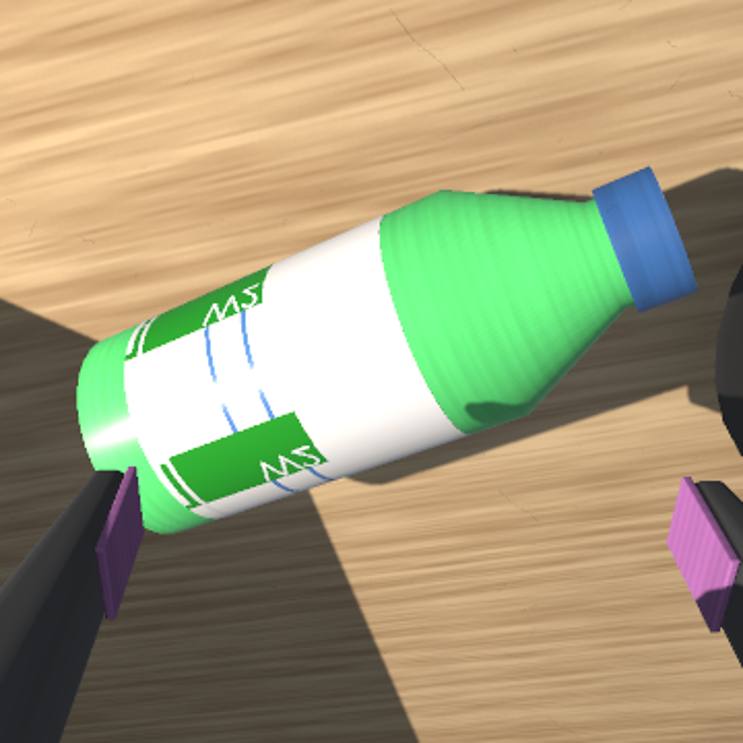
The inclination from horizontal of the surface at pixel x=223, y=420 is 30°.
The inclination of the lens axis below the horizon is 48°.
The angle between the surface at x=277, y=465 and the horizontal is 3°.
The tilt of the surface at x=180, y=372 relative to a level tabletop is 59°.
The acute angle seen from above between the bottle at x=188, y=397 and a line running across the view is 27°.
